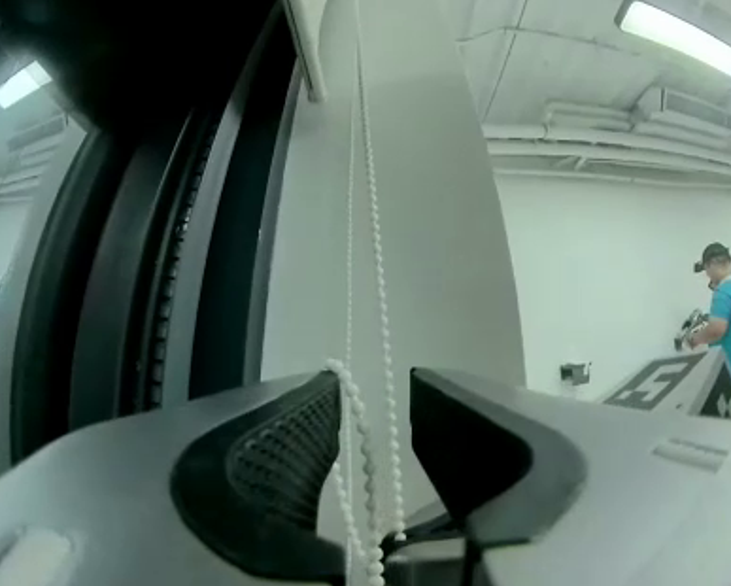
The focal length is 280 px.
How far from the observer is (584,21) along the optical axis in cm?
82.7

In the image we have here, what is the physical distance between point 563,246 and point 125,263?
2327 mm

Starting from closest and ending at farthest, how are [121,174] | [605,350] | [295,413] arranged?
1. [295,413]
2. [121,174]
3. [605,350]

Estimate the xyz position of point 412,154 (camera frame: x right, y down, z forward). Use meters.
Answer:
(0.050, -0.145, 0.272)

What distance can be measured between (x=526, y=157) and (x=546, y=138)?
31.9cm

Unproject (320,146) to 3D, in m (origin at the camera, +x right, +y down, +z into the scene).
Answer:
(-0.052, -0.160, 0.284)

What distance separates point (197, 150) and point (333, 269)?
0.509 feet

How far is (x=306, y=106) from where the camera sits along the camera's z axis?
0.297 m

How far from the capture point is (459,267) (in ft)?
0.805

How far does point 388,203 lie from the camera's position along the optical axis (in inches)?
10.40

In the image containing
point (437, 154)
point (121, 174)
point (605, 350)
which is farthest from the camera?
point (605, 350)

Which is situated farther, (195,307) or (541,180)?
(541,180)

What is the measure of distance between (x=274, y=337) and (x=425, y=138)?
253 mm

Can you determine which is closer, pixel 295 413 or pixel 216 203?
pixel 295 413

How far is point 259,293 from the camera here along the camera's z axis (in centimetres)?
23.7

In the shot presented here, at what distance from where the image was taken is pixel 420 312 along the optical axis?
0.797ft

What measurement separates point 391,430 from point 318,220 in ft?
0.648

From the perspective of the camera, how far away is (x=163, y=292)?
0.176 m

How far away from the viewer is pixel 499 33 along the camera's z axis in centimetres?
102.5

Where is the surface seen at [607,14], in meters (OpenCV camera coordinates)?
(1.281, -1.376, 0.741)

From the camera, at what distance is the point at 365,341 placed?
0.244 meters

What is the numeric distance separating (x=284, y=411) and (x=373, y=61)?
41.5 centimetres

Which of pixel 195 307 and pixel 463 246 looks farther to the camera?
pixel 463 246
